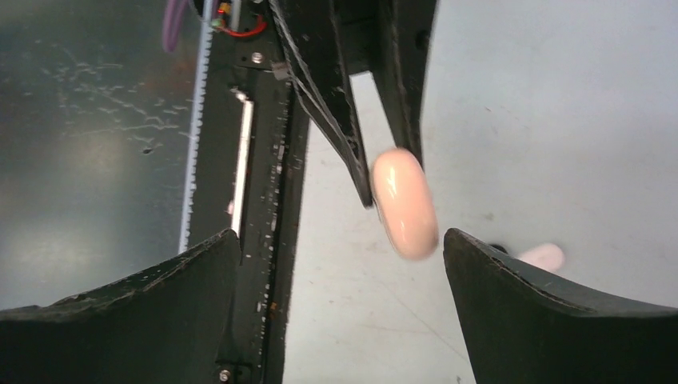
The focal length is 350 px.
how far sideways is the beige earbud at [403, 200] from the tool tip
Approximately 0.028 m to the right.
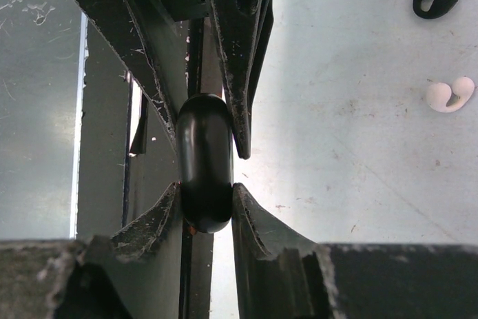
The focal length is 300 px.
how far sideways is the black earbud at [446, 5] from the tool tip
Approximately 0.167 m to the right.
